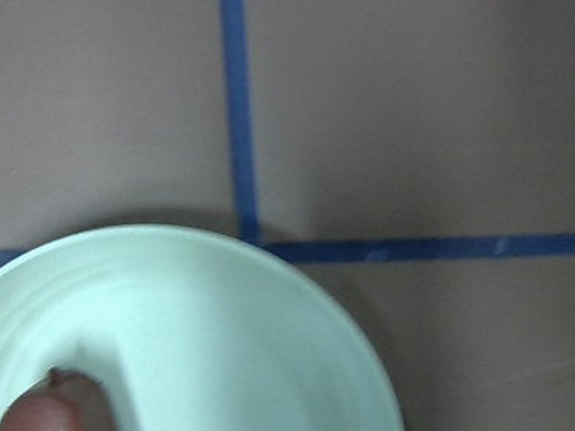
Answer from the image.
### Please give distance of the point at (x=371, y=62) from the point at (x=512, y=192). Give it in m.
roughly 0.082 m

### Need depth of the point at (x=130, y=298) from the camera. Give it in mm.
roughly 301 mm

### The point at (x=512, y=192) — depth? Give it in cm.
roughly 29.7 cm

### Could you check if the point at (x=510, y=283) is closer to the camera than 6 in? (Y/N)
N

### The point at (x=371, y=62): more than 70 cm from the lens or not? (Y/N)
N

